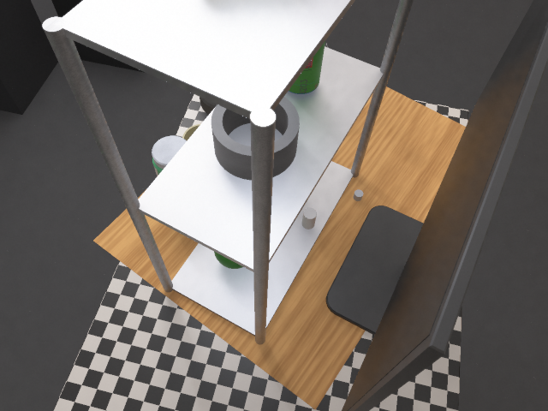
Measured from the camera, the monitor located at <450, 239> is 13.0 inches away.
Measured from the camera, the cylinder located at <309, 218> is 30.8 inches away.
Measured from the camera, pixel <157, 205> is 21.4 inches away.
